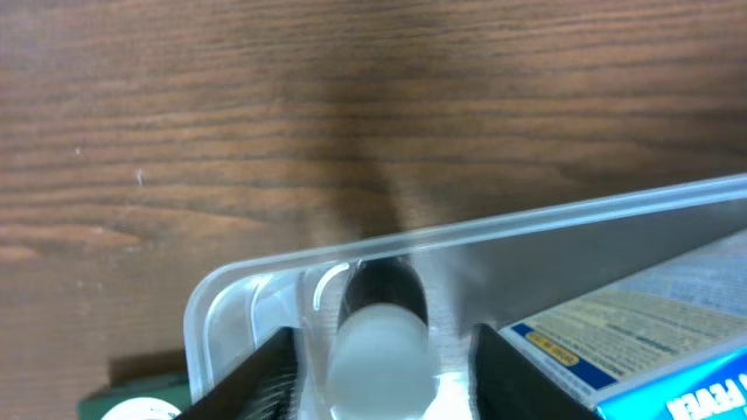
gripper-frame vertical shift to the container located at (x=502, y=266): Down by 5cm
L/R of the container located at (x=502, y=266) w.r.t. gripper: Right
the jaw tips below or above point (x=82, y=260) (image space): Below
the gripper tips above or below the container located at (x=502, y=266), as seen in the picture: Below
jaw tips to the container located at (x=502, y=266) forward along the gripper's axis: 10cm
